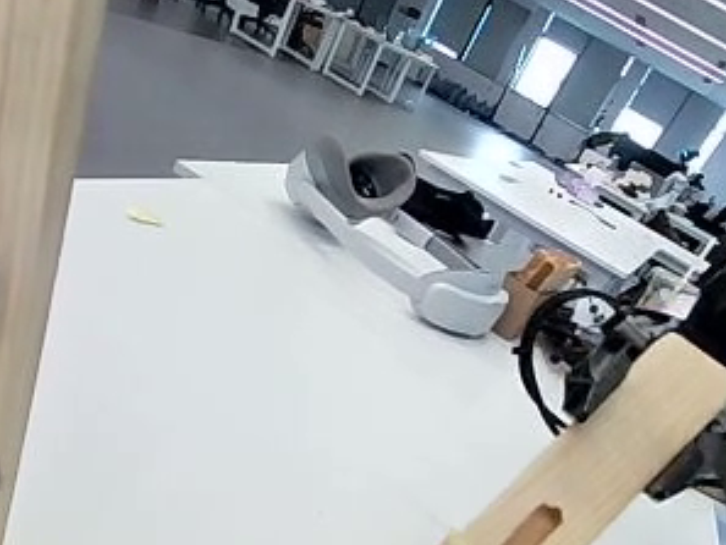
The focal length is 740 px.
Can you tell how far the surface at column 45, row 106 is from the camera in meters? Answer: The z-distance from the camera to the surface at column 45, row 106 is 0.193 m.
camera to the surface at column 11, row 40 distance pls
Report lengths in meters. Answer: The surface at column 11, row 40 lies at roughly 0.187 m from the camera.
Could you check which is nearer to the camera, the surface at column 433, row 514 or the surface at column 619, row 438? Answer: The nearer to the camera, of the surface at column 433, row 514 and the surface at column 619, row 438, is the surface at column 619, row 438.
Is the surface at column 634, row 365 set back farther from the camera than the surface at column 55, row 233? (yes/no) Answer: Yes
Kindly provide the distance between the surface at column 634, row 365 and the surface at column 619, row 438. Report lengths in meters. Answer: The surface at column 634, row 365 and the surface at column 619, row 438 sit about 0.031 m from each other.
